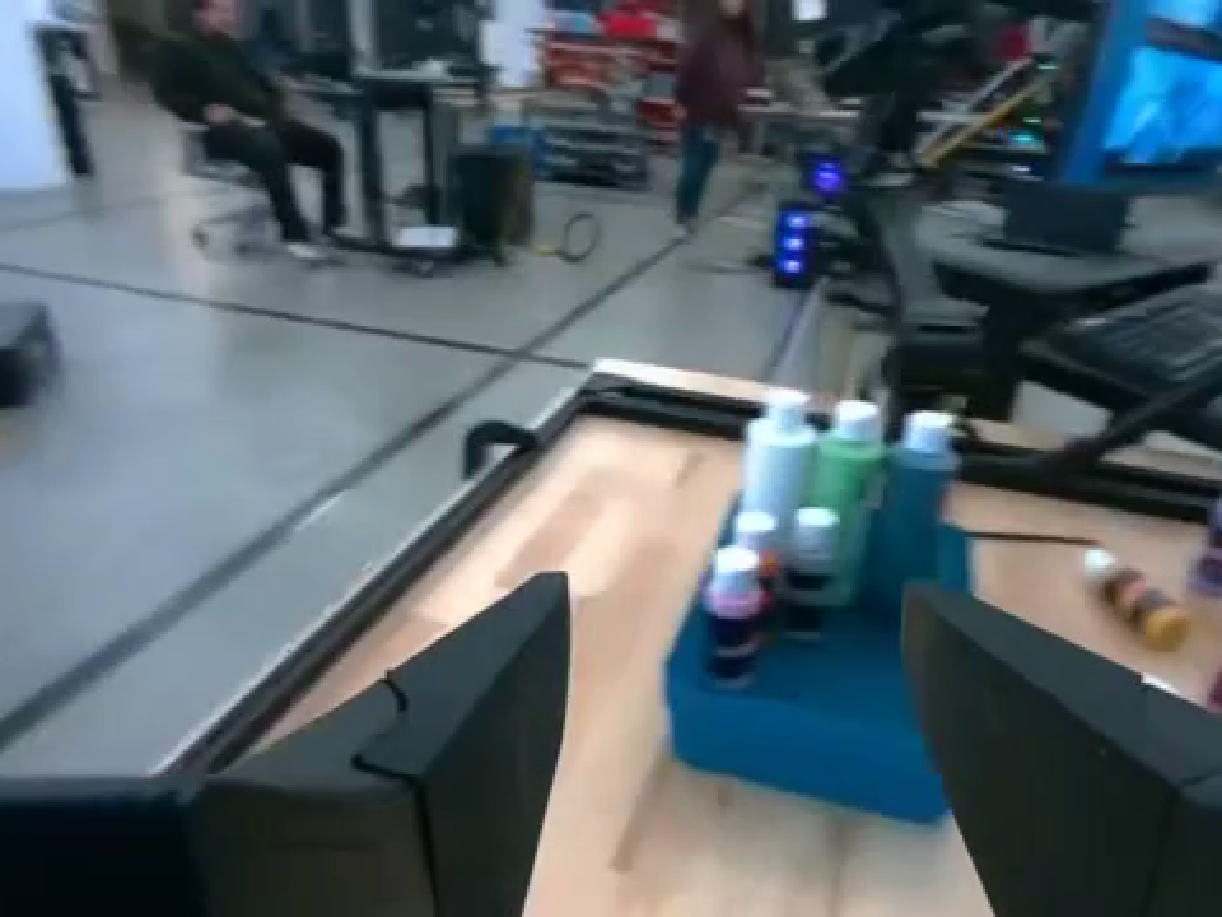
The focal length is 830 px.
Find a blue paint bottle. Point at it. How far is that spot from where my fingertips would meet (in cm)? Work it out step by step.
Where the fingertips would meet: at (740, 610), depth ~ 11.0 cm
Blue paint bottle: at (920, 467), depth ~ 58.8 cm
Ahead = object depth - fingertip depth = 58.8 - 11.0 = 47.8 cm
Right of the fingertips ~ 17.3 cm
Down from the fingertips ~ -1.8 cm
Straight-line distance = sqrt(ahead**2 + right**2 + down**2) = sqrt(47.8**2 + 17.3**2 + (-1.8)**2) = 50.9 cm
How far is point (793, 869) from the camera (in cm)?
43.4
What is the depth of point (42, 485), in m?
2.376
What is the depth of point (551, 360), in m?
3.381
